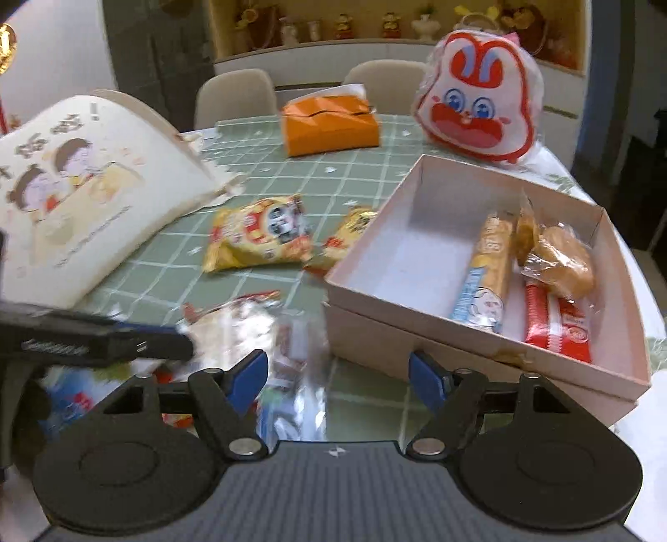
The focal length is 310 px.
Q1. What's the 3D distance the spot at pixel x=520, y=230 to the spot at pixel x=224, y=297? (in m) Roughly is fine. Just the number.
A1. 0.26

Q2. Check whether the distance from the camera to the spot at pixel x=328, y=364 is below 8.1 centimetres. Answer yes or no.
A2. no

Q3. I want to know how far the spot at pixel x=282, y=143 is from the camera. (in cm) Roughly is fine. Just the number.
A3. 52

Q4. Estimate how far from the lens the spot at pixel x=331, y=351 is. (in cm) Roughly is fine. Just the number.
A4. 20

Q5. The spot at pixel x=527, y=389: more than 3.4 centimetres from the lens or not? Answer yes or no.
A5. yes

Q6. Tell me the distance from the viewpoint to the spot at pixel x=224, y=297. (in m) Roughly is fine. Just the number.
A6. 0.25

